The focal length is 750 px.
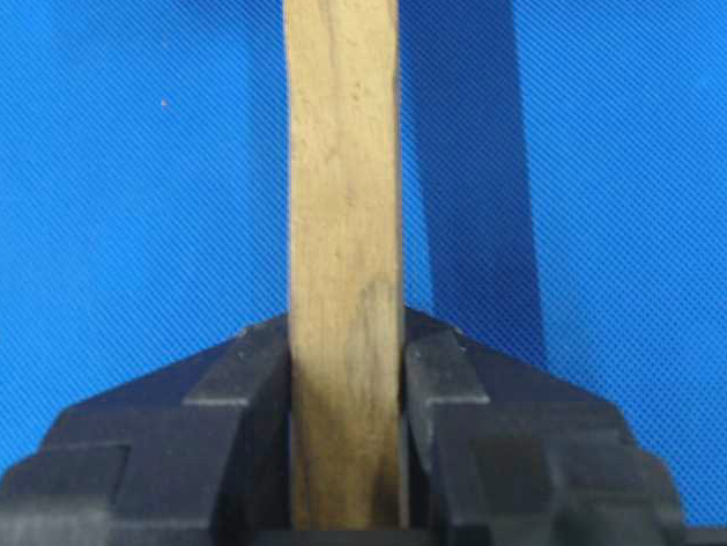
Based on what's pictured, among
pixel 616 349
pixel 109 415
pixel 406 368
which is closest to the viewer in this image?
pixel 109 415

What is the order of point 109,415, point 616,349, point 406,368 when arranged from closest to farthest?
1. point 109,415
2. point 406,368
3. point 616,349

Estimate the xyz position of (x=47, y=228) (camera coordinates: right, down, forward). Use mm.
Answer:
(-63, -9, 151)

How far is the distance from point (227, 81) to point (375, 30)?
0.057 m

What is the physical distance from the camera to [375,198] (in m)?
0.106

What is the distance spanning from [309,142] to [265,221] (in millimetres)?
44

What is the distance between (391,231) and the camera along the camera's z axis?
10.6 centimetres

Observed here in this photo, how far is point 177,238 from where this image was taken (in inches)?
5.87

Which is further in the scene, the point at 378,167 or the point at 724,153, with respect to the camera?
the point at 724,153

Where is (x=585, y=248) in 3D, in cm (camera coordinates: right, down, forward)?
(4.3, -0.5, 14.5)

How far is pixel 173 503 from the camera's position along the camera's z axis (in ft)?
0.208

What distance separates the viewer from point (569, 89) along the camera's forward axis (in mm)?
151

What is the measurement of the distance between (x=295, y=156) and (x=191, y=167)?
0.051 meters

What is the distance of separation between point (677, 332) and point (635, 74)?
0.170ft

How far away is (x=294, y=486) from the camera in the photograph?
0.108m

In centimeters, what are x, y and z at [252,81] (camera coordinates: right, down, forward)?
(-2.3, -3.9, 15.4)

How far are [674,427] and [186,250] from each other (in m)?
0.098

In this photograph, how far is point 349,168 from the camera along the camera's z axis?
107 millimetres

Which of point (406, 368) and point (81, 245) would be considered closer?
point (406, 368)

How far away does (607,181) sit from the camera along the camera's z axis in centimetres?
14.7

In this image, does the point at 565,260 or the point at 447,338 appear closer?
the point at 447,338

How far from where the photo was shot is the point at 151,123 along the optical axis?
0.504 feet

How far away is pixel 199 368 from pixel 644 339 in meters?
0.087
